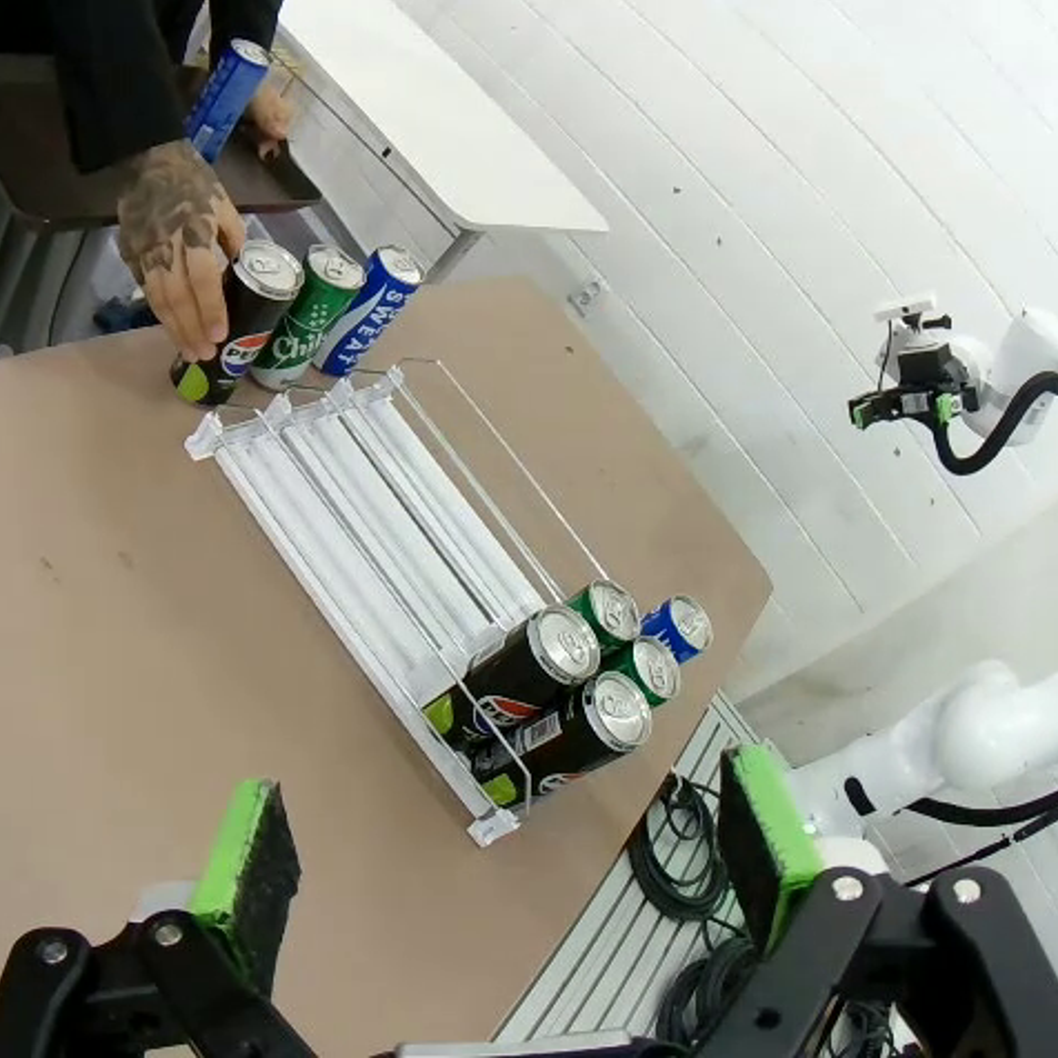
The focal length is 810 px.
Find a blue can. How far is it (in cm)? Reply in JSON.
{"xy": [679, 623], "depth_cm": 63.4}
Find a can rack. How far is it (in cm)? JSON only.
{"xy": [378, 525], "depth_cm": 66.6}
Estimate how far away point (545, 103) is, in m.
2.002
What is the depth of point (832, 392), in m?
1.905
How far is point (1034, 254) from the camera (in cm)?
152.2
